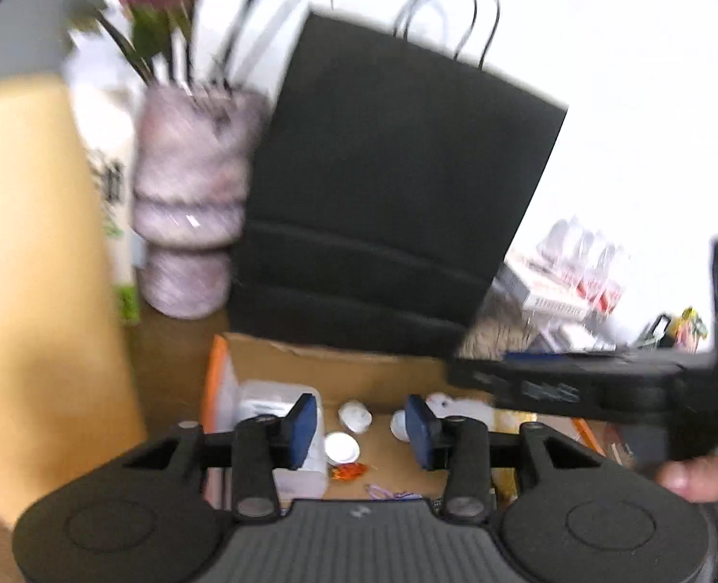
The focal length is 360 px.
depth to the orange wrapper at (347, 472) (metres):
0.25
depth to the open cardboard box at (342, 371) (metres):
0.28
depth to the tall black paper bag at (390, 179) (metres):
0.29
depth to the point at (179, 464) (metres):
0.07
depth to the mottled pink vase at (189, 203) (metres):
0.27
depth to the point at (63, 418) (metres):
0.09
